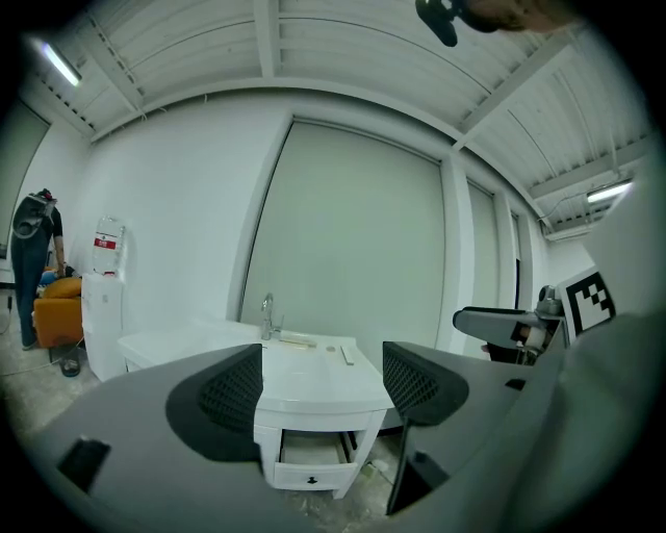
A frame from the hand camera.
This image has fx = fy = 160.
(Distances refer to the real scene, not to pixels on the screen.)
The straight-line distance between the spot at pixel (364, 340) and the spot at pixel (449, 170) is 68 in.
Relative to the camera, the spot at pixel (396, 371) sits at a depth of 3 in.
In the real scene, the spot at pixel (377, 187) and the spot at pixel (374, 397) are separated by 51 in, point to point.
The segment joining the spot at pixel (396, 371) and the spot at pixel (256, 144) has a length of 53 in.
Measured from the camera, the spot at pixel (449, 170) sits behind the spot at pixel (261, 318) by 10 in.
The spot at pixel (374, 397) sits 16 in from the camera.
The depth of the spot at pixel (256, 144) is 34 in.
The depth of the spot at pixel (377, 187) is 45 in.
